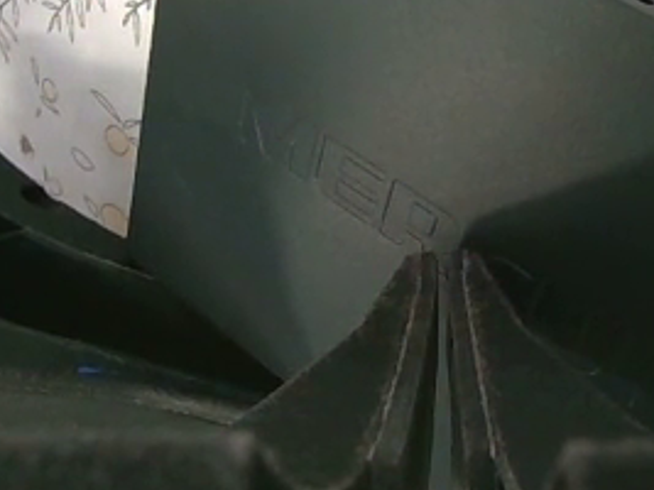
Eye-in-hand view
The scene depth at point (591, 251) is 13 cm.
Comparing point (52, 172) with point (336, 439), the nearer to the camera is point (336, 439).
The distance between the camera and point (532, 393) comes out to 9 cm.
Along the camera's viewing axis, point (449, 251) is 15 cm out.
